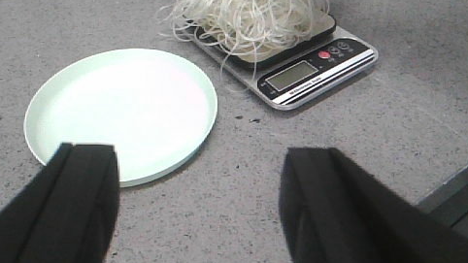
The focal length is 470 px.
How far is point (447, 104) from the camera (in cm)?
47.7
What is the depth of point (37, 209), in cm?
8.7
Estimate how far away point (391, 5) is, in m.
0.62
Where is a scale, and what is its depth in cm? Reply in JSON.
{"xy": [293, 76], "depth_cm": 48.5}
